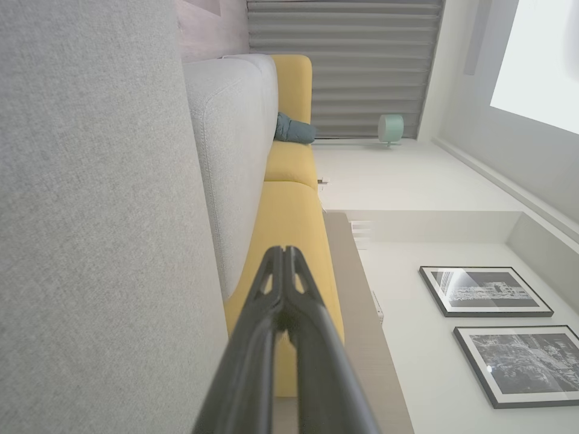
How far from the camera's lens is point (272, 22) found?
10.561 feet

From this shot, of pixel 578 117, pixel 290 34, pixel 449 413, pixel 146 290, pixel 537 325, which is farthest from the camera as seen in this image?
pixel 290 34

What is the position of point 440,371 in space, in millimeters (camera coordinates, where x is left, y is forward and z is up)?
(-704, 1343, -723)

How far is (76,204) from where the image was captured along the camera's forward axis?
0.166 metres

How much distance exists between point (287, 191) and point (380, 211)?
2.800ft

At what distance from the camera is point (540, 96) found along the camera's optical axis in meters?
2.182

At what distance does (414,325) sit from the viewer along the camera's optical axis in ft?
5.217

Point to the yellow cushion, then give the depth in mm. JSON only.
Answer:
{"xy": [294, 223], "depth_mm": 1329}

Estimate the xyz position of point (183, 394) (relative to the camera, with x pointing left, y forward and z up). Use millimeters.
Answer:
(118, 310, -197)

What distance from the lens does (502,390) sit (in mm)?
1227

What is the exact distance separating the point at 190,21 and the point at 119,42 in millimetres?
1493

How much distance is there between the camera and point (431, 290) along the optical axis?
181.9cm

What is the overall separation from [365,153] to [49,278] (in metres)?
3.384

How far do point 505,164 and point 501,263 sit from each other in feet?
3.388

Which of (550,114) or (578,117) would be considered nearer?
(578,117)

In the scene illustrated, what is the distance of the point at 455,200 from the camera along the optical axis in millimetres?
2284

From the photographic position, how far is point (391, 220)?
7.166ft

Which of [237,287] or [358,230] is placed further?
[358,230]
